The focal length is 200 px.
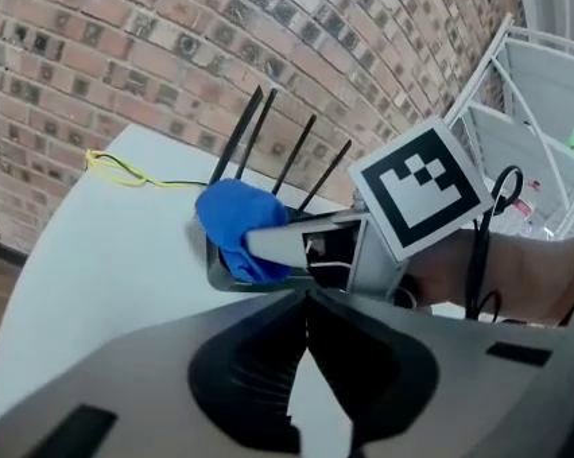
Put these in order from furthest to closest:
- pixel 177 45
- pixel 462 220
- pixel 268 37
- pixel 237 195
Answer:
pixel 268 37 → pixel 177 45 → pixel 237 195 → pixel 462 220

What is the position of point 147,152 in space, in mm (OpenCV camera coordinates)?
(-289, -143, 356)

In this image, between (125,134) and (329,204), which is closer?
(125,134)

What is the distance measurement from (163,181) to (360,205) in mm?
336

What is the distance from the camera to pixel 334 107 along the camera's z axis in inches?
20.32

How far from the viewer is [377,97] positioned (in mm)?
528

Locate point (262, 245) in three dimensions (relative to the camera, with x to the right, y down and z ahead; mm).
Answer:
(-22, 15, 183)

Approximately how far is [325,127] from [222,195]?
1.571 ft

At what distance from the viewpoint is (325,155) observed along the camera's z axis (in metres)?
0.63

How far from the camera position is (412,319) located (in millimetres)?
68

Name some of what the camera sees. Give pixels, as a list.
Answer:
- white table (77,248)

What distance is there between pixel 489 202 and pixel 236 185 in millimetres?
221

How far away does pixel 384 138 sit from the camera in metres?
0.65

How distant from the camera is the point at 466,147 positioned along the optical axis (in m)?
0.88

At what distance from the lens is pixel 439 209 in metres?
0.09

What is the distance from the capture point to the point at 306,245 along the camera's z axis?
0.503 ft

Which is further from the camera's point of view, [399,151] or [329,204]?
[329,204]

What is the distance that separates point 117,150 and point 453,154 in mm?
481
